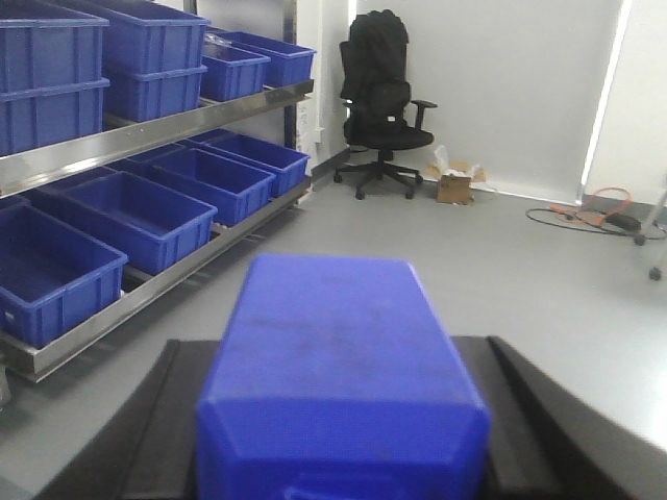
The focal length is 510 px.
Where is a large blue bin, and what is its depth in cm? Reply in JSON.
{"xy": [339, 396], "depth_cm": 7.2}
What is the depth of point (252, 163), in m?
2.526
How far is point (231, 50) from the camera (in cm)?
217.7
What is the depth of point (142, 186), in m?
2.074
